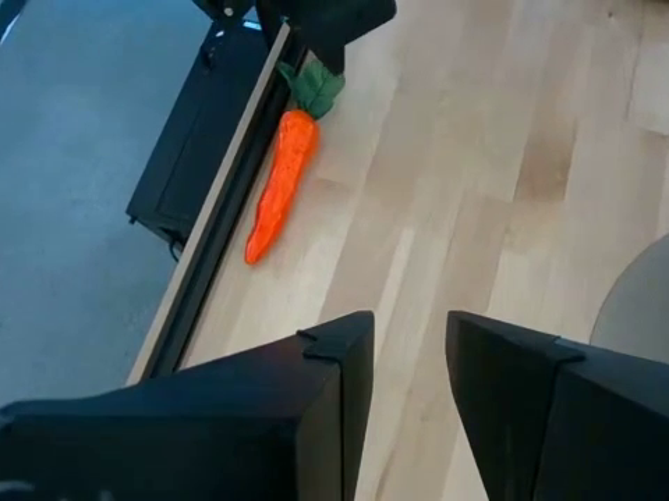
need distance pixel 354,363 to pixel 399,162
(Unit: cm) Number only. Answer: 39.0
Looking at this photo, is pixel 361,28 farther from the camera than pixel 559,405? Answer: yes
How far into the scene is pixel 399,162, counting from the camera? (Unit: cm) Number only. Answer: 44.5
